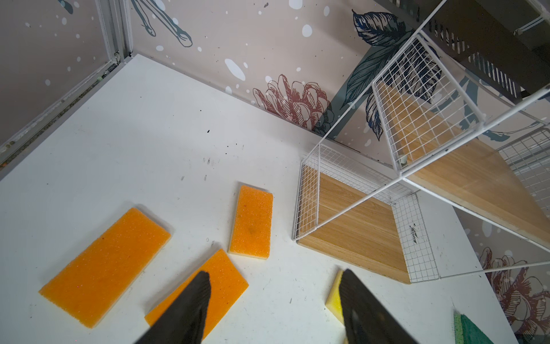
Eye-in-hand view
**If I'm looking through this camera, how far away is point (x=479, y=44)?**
~0.29 meters

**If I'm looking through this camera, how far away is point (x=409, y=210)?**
~0.60 meters

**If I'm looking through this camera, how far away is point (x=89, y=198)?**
~0.28 meters

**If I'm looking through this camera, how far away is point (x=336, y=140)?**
~0.66 meters

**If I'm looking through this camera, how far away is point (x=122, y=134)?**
~0.35 meters

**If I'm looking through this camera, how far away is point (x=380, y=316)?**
~0.07 meters

